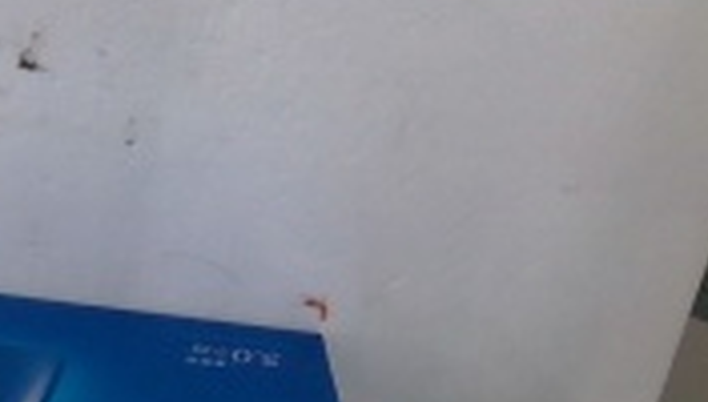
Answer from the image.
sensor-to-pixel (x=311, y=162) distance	31 centimeters
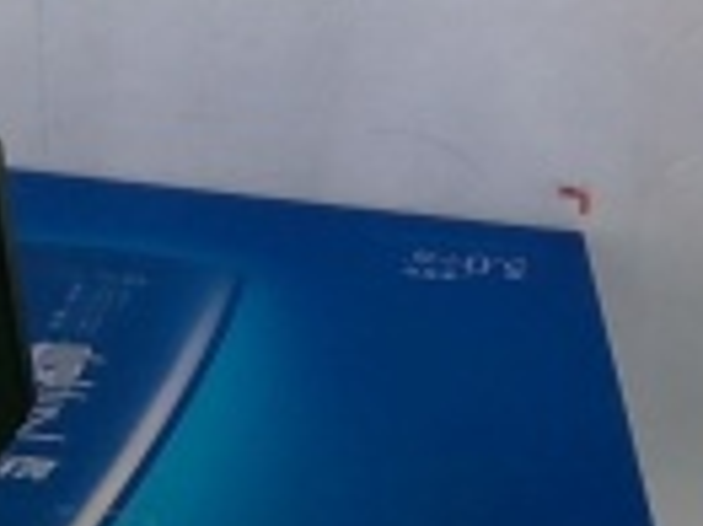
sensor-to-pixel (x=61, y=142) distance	32 centimeters
